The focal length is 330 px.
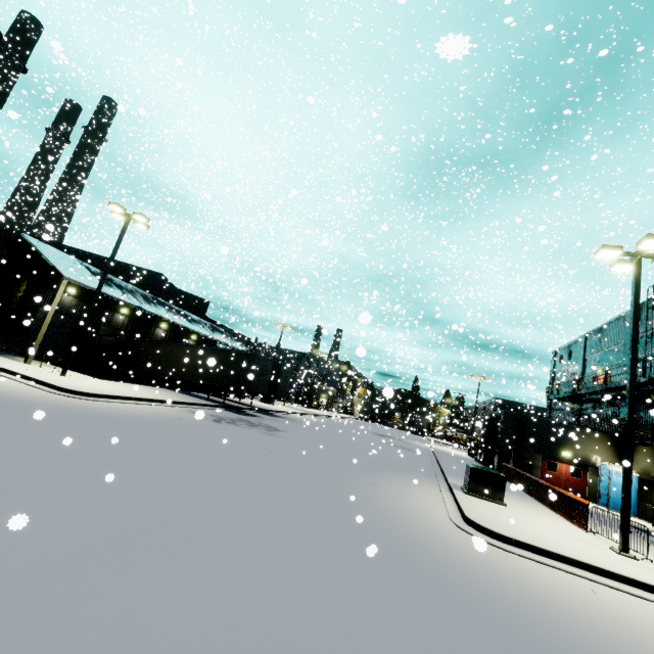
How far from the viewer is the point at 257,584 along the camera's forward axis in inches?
165

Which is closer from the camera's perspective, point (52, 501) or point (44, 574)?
point (44, 574)

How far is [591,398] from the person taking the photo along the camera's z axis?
26672 mm

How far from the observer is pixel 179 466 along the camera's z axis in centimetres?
818

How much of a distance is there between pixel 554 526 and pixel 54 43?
17765mm

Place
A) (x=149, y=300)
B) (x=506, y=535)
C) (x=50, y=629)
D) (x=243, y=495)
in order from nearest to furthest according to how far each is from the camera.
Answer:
(x=50, y=629) < (x=243, y=495) < (x=506, y=535) < (x=149, y=300)

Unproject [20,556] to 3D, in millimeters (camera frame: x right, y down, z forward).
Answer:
(-3384, 2536, 3615)

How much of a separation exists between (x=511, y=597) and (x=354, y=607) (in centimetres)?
337

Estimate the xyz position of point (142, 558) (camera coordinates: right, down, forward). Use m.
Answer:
(-2.33, 2.93, 4.13)

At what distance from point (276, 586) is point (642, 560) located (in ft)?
38.6

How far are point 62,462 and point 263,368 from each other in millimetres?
18261

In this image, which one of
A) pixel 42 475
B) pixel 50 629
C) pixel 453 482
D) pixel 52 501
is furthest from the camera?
pixel 453 482

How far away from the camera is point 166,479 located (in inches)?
278

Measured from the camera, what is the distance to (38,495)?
198 inches

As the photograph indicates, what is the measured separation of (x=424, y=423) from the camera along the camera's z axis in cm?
6919

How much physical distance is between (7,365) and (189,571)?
1859cm

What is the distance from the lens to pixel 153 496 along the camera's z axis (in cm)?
607

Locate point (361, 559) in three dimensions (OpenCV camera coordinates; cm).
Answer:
(59, 403, 566)

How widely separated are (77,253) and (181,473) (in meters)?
26.0

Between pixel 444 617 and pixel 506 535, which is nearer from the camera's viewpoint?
pixel 444 617

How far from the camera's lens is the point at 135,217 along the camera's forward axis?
62.9ft

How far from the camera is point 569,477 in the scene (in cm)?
2412

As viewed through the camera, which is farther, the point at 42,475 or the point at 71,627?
the point at 42,475
